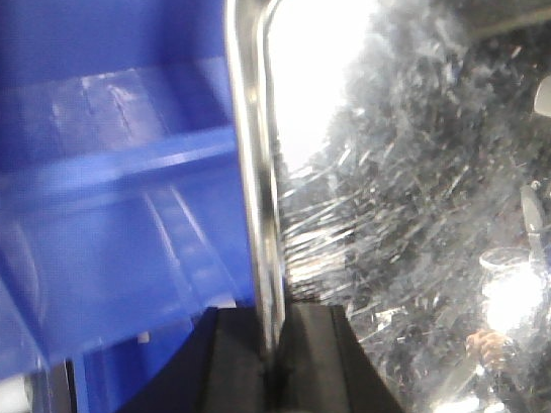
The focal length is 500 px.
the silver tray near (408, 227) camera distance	5.9 inches
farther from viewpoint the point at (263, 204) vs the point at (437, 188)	the point at (437, 188)
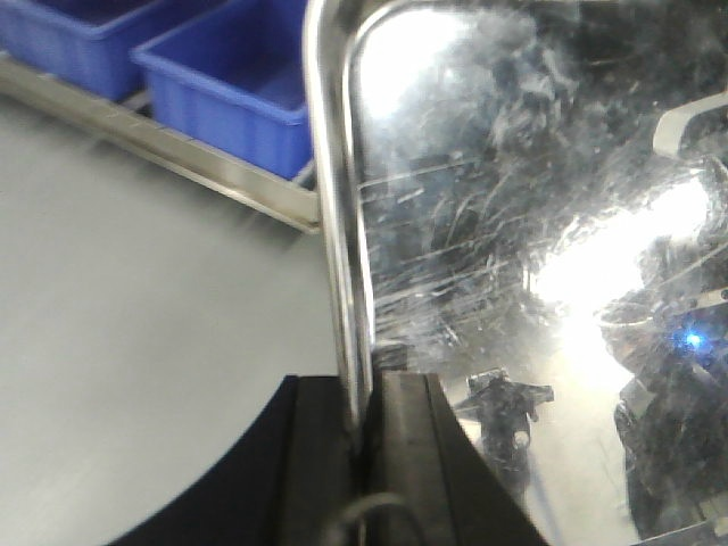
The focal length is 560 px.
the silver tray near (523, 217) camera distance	6.2 inches
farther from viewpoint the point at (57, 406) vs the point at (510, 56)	the point at (57, 406)
